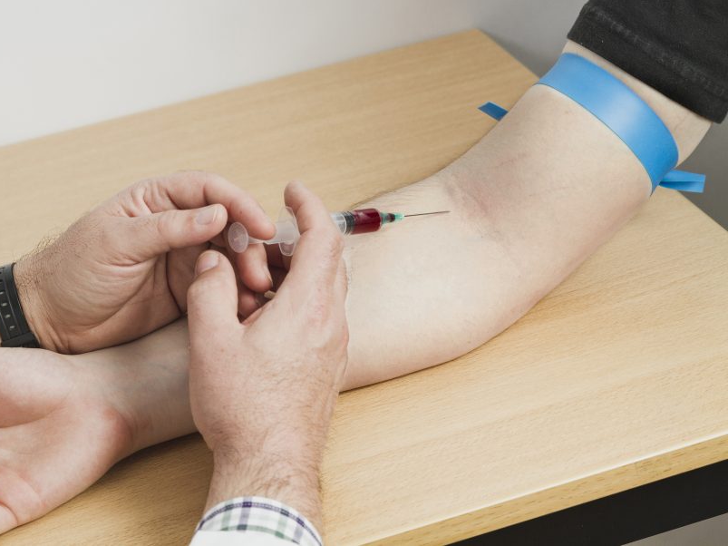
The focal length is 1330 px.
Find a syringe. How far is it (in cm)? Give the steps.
Location: (292, 229)
Edge pixels: (228, 239), (448, 211)
Size in the image = √((448 − 228)² + (239 − 211)²) = 222 px
Physical size ≈ 13.1 cm
Distance = focal length × physical size ÷ size in the image = 1330 × 13.1 ÷ 222 = 78.5 cm
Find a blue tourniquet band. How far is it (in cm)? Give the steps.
Location: (618, 119)
Edge pixels: (551, 67), (703, 182)
Size in the image = √((703 − 551)² + (182 − 67)²) = 191 px
Physical size ≈ 12.1 cm
Distance = focal length × physical size ÷ size in the image = 1330 × 12.1 ÷ 191 = 84.3 cm
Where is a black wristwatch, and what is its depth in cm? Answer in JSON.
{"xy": [7, 308], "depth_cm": 83.1}
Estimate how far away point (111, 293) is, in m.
0.806
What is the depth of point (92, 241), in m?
0.794
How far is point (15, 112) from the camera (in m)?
1.049
